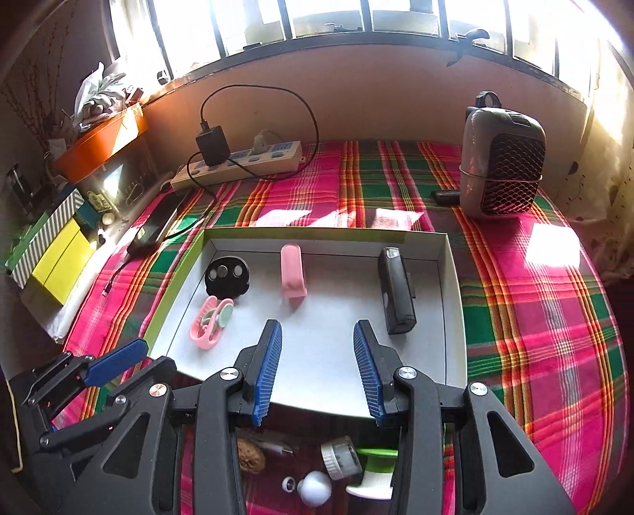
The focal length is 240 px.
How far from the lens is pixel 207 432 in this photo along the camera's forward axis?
0.162 ft

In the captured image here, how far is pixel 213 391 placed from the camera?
67mm

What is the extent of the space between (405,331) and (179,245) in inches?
11.47

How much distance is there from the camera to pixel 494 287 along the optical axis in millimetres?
182

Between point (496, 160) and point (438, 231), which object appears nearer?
point (496, 160)

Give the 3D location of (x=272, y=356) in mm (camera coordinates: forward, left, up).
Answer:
(96, 18, -38)

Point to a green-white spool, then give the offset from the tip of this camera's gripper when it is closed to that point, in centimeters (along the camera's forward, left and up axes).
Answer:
[377,467], offset (-3.0, -3.4, -7.7)

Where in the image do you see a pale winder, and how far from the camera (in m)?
(209, 323), 0.184 m

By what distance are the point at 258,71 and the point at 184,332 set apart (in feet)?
1.471

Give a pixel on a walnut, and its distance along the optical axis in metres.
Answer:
[250,455], 0.113 metres

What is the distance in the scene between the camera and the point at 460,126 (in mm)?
353

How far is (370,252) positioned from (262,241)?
0.344 ft

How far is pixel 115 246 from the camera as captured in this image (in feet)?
1.119

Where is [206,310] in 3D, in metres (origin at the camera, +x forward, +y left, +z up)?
(0.198, 0.096, -0.039)

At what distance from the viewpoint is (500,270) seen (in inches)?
7.58

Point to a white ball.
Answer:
(314,489)

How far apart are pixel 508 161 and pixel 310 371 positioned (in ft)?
0.885

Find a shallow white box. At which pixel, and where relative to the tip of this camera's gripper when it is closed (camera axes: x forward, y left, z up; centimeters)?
(452, 297), offset (3.2, -10.2, 1.3)

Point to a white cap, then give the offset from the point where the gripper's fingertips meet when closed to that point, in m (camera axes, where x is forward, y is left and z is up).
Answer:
(340, 455), offset (-0.023, -0.013, -0.070)

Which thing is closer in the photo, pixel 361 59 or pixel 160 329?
pixel 160 329

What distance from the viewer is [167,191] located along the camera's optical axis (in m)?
0.435

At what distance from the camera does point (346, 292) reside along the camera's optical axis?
0.674ft
